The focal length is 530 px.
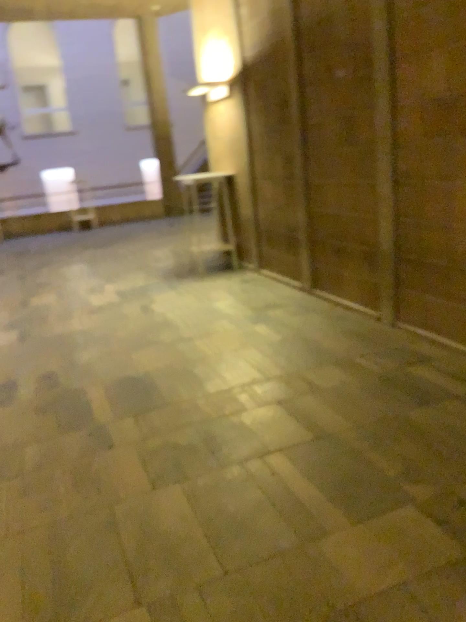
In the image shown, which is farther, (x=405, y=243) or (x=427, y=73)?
(x=405, y=243)

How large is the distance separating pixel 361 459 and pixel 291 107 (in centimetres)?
314

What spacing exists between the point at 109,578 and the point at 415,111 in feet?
10.1

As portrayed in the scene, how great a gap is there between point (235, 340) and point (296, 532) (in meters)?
2.16

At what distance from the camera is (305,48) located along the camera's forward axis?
439 cm

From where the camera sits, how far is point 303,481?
2.26m

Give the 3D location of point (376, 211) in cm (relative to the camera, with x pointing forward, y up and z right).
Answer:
(385, 68, 105)

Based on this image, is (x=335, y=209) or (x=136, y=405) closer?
(x=136, y=405)

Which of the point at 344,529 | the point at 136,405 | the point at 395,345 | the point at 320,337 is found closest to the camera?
the point at 344,529

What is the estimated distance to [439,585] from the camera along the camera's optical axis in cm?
168

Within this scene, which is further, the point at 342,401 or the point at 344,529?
the point at 342,401

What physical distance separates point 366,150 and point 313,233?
101 cm

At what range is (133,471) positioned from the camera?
2.47m

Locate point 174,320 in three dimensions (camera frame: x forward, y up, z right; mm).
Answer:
(4676, -146, -506)

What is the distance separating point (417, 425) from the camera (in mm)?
2590

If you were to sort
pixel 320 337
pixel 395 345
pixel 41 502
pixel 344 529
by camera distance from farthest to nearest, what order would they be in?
pixel 320 337
pixel 395 345
pixel 41 502
pixel 344 529

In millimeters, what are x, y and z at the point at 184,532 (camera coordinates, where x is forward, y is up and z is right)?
(2018, -871, -181)

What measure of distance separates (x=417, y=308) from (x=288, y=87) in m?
2.17

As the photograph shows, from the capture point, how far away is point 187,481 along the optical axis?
2.35 meters

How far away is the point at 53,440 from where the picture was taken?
287 cm

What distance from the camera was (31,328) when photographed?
4867 mm

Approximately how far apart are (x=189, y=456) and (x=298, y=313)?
219 cm

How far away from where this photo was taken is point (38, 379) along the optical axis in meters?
3.74
